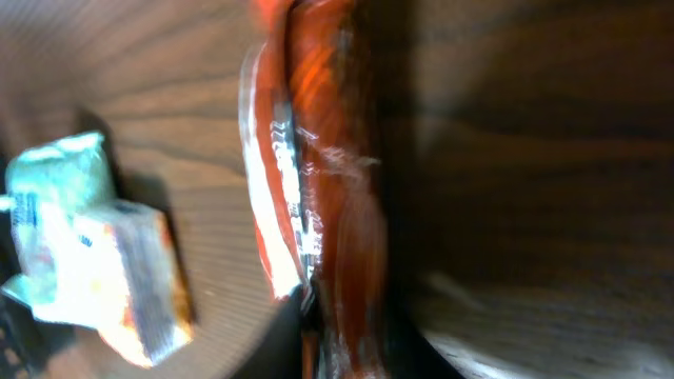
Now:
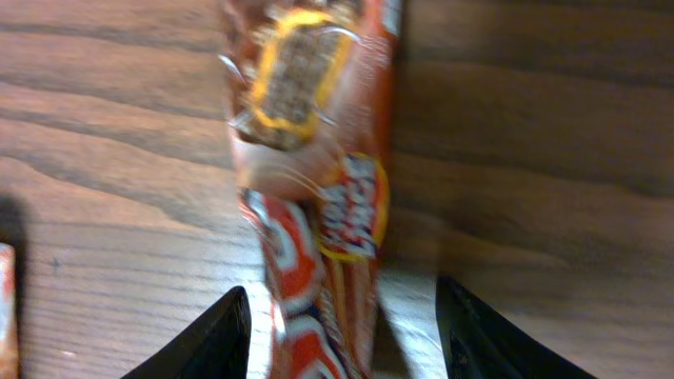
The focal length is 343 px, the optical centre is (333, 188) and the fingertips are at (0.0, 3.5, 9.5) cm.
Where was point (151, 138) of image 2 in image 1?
[210, 108]
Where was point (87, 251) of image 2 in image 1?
[201, 211]
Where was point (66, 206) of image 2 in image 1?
[182, 177]
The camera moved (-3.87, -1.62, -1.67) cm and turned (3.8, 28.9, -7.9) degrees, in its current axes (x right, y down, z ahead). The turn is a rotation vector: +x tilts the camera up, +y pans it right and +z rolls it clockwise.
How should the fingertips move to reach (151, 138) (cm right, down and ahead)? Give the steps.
Match in image 1: (210, 108)
Lens distortion: small
Without the rotation = (210, 108) rotated by (-3.8, -28.9, 7.9) degrees = (-31, 68)
Parallax in x = -31 - 151 = -182 px
Pixels from centre = -31 - 333 = -364 px
Depth = (focal length · move right - pixels from centre · move ahead) / parallax = (343 · (-3.87) - (-364) · (-1.67)) / (-182) = (-1327.41 - 607.88) / (-182) = -1935.29 / (-182) = 10.6 cm
Right of the camera = (x - centre x) · depth / focal length = (151 - 333) · 10.6 / 343 = -5.6 cm
Down from the camera = (y - centre y) · depth / focal length = (138 - 188) · 10.6 / 343 = -1.5 cm
Offset = (right, down, depth) - fingertips = (-5.6, -1.5, 10.6) - (0.0, 3.5, 9.5) = (-5.6, -5.0, 1.1) cm
Would closing now pinch that exact spot? no
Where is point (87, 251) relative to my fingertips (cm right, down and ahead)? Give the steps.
Match in image 1: (201, 211)
Lens distortion: small
Without the rotation = (201, 211) rotated by (-3.8, -28.9, 7.9) degrees = (-82, 207)
Parallax in x = -82 - 87 = -169 px
Pixels from centre = -82 - 333 = -415 px
Depth = (focal length · move right - pixels from centre · move ahead) / parallax = (343 · (-3.87) - (-415) · (-1.67)) / (-169) = (-1327.41 - 693.05) / (-169) = -2020.46 / (-169) = 12.0 cm
Right of the camera = (x - centre x) · depth / focal length = (87 - 333) · 12.0 / 343 = -8.6 cm
Down from the camera = (y - centre y) · depth / focal length = (251 - 188) · 12.0 / 343 = 2.2 cm
Offset = (right, down, depth) - fingertips = (-8.6, 2.2, 12.0) - (0.0, 3.5, 9.5) = (-8.6, -1.3, 2.5) cm
Would closing now pinch that exact spot? no
